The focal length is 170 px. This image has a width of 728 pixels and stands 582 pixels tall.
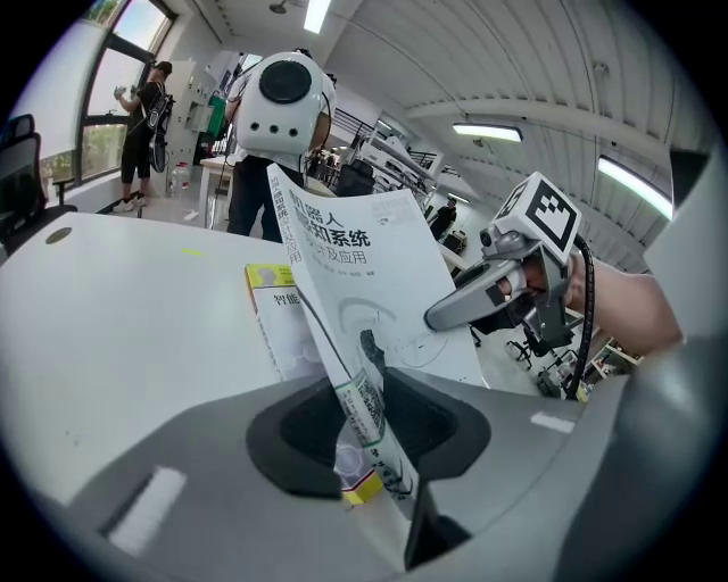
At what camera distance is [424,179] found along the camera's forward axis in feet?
11.56

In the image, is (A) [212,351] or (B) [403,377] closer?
(B) [403,377]

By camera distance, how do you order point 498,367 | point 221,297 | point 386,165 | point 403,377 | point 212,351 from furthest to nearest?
point 386,165 > point 498,367 > point 221,297 > point 212,351 > point 403,377

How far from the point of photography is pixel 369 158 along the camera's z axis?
2760 mm

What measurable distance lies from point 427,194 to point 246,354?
14.181 ft

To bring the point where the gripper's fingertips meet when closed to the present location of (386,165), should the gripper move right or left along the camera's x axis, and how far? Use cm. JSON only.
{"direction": "right", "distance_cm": 47.0}

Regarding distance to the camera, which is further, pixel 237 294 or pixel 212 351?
pixel 237 294

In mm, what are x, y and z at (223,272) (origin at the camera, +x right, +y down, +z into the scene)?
(-183, -22, 191)

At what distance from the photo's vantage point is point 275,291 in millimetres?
190

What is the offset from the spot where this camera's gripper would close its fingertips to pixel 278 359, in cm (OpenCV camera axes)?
(-8.2, 1.0, 2.7)

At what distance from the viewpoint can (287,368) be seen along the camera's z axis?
133 mm

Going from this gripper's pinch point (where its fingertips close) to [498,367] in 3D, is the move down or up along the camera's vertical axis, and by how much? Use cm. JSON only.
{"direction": "down", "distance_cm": 100.9}

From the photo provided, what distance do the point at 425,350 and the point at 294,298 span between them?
6.05 inches

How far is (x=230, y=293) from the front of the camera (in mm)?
173

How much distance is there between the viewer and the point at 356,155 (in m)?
2.90

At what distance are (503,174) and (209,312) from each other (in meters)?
4.85

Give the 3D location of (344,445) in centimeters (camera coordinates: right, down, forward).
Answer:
(-1.3, 11.6, 10.0)

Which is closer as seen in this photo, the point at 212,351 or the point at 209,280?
the point at 212,351

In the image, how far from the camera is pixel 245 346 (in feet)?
0.46

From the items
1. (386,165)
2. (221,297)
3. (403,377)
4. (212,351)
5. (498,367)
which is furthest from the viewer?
(386,165)

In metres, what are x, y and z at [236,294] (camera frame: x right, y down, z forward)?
(-0.148, 0.008, 0.176)

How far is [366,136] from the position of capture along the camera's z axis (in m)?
2.66

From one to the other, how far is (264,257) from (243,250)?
0.04 m

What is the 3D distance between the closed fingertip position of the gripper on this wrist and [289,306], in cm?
12.0

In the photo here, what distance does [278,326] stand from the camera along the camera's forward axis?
6.20 inches

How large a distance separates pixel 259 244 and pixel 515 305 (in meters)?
0.38

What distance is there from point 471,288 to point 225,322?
0.768ft
